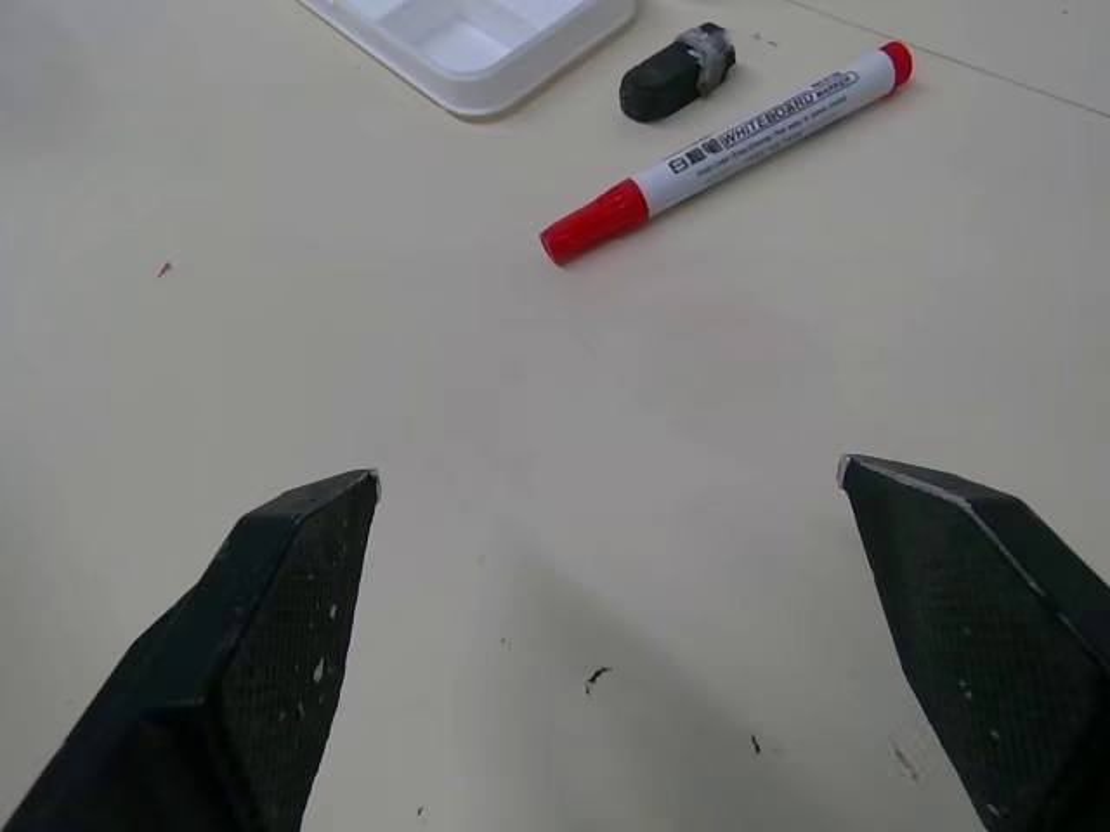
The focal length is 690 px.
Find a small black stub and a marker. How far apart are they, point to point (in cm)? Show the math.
Small black stub: at (691, 68), depth ≈ 22.2 cm
Marker: at (722, 155), depth ≈ 20.6 cm
Offset in the image plane ≈ 3.6 cm
Depth offset = 22.2 − 20.6 = 1.6 cm
Total distance = √(offset in the image plane² + depth offset²) = √(3.6² + 1.6²) = 3.9 cm
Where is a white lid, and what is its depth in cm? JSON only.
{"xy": [476, 56], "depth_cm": 25.5}
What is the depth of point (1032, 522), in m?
0.071
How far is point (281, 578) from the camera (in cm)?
6.8
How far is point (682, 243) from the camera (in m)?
0.205
